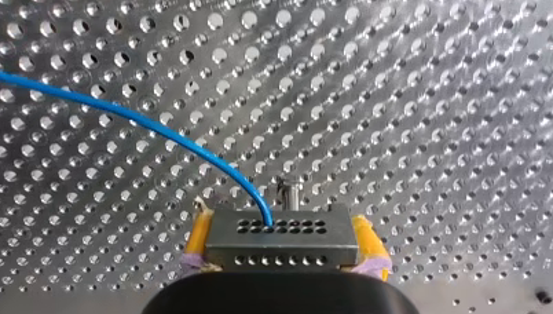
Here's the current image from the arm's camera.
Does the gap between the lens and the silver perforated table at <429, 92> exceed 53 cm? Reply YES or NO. NO.
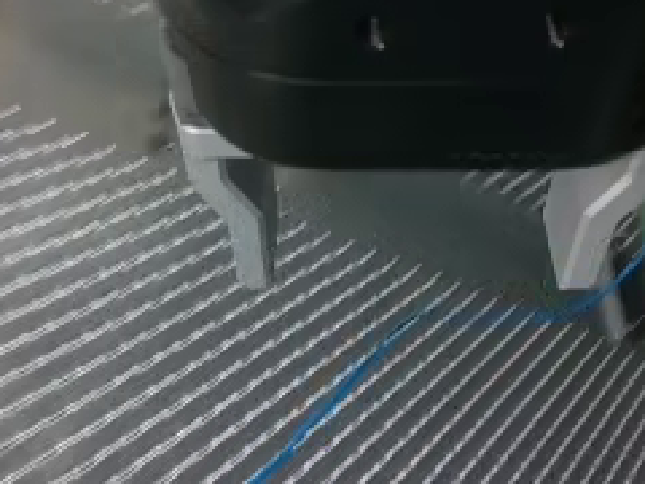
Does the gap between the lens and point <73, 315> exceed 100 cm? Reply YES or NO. NO.
